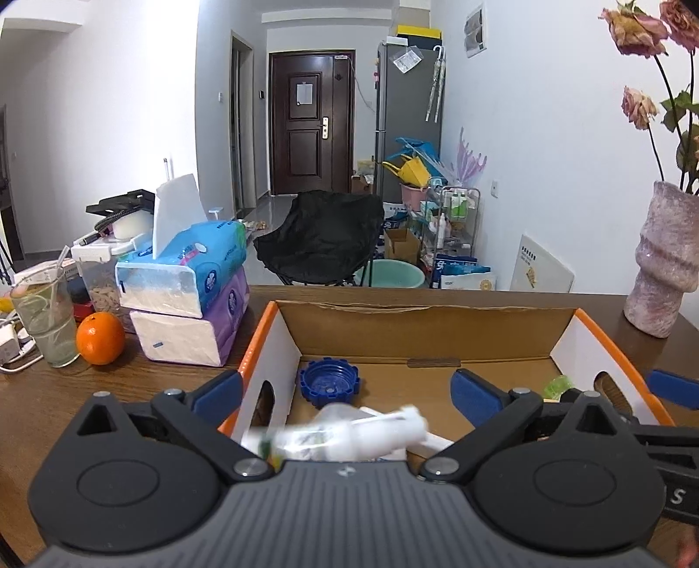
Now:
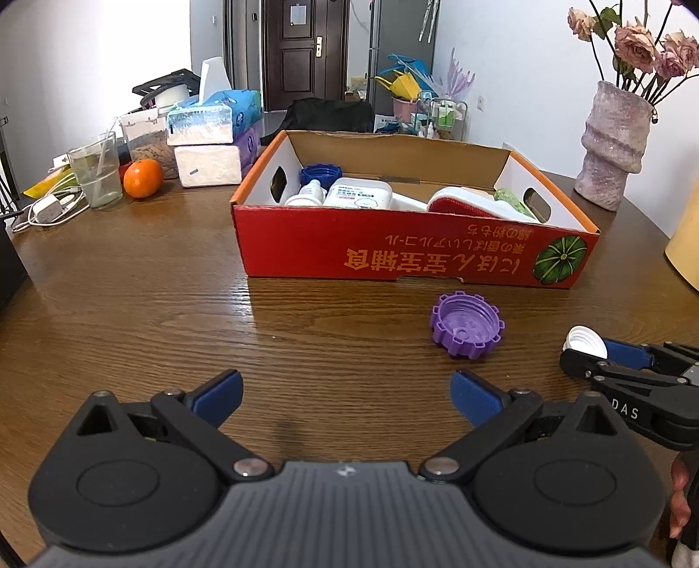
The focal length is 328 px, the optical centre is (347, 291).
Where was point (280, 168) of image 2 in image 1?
[266, 383]
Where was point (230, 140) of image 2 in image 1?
[197, 314]
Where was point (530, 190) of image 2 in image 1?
[601, 374]
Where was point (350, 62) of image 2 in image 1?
[356, 143]
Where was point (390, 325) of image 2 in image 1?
out of view
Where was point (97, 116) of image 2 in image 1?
[101, 189]
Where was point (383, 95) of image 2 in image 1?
[391, 181]
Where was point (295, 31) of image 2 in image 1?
[302, 111]
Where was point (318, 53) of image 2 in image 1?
[324, 135]
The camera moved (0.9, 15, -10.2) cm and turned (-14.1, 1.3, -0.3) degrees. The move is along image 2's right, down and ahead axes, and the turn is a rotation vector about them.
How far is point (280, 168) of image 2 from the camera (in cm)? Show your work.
In image 1: (266, 383)
Lens distortion: too large to triangulate
Depth by eye: about 34.9 cm
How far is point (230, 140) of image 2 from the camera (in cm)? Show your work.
In image 1: (197, 314)
Lens distortion: too large to triangulate
Depth by eye: about 37.6 cm
